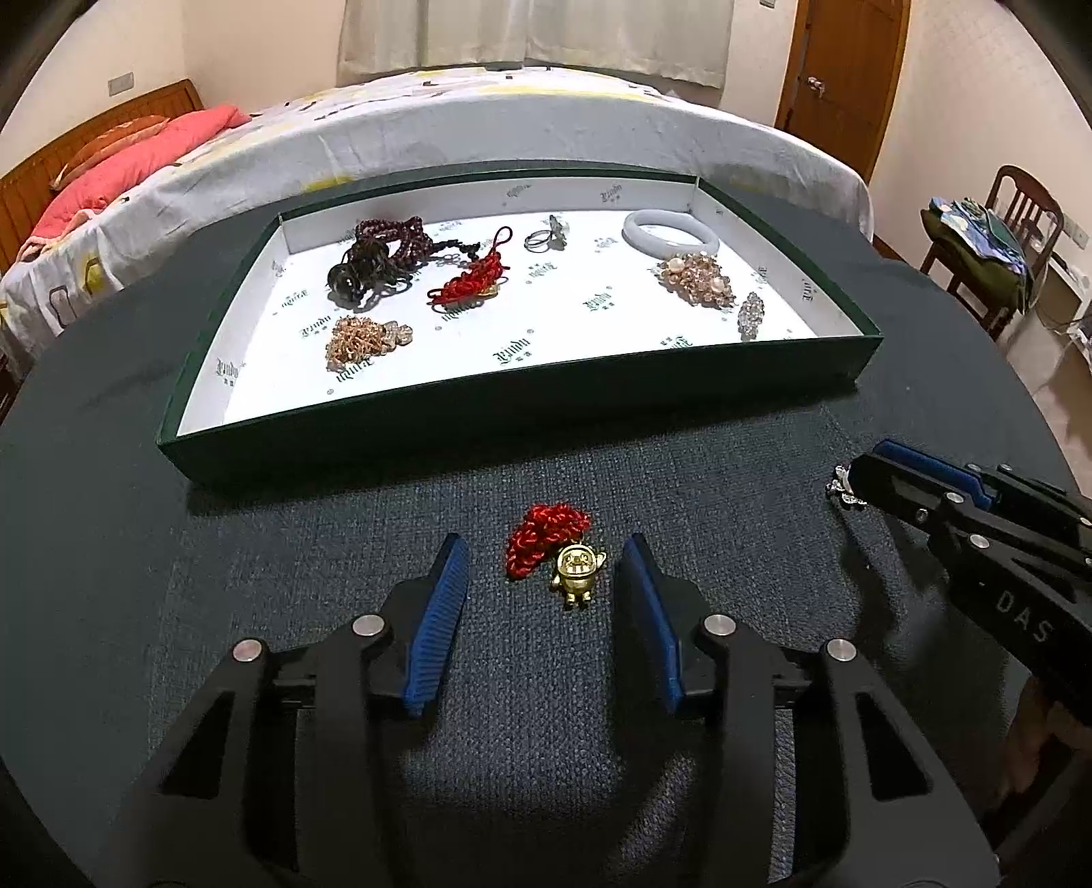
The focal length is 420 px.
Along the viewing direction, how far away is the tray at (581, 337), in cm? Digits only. 19.1
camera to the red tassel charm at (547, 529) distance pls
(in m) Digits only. 0.123
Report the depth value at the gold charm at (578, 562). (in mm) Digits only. 122
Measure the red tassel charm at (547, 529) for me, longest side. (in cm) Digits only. 2.6
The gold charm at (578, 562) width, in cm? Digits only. 1.2
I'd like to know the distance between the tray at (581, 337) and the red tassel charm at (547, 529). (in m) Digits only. 0.102
